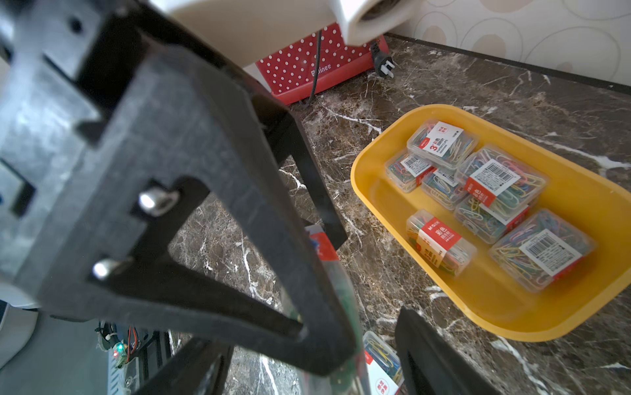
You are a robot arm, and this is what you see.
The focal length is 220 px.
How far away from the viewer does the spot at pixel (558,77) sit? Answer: 319 millimetres.
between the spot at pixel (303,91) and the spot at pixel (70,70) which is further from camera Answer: The spot at pixel (303,91).
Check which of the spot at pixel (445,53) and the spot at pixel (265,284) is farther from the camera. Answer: The spot at pixel (445,53).
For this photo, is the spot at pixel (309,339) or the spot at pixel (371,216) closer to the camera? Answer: The spot at pixel (309,339).
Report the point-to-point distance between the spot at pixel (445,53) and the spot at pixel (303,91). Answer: 286 millimetres.
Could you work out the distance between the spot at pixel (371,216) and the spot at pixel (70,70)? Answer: 322 millimetres.
